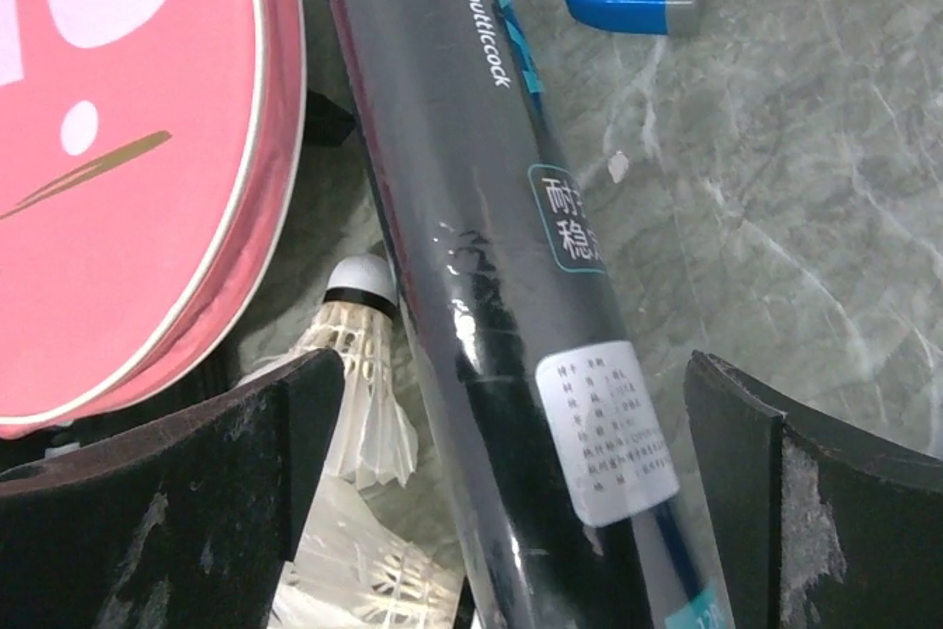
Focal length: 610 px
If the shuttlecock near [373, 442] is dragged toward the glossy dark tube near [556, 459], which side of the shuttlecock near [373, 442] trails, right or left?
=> left
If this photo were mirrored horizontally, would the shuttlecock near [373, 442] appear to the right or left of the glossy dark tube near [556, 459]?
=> right
